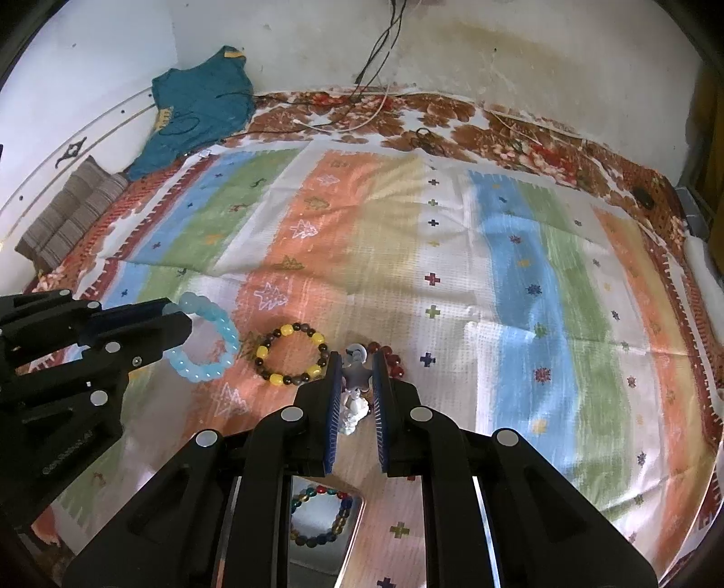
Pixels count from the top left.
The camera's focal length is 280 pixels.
(1) Report the depth value at the spot at pixel [514, 392]. In metres, please. Leave out the unit.
Solution: 0.256
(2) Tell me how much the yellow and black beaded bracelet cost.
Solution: I can't tell its price from the photo.
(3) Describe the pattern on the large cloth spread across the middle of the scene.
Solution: It has wide blue, green, white, orange and yellow stripes with small motifs scattered over them.
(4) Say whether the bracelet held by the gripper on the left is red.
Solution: No, it's light blue.
(5) What depth does the camera see the spot at pixel [488, 320] at (metres)? Leave out the unit.
Solution: 0.294
(6) For this image, determine the depth of the striped cloth at [453, 272]. In metres, please. Leave out the unit.
Solution: 0.351
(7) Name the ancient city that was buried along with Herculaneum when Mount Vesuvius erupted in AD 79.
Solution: Pompeii
(8) Is the spot at pixel [400, 154] out past 0.26 m from the camera?
Solution: yes
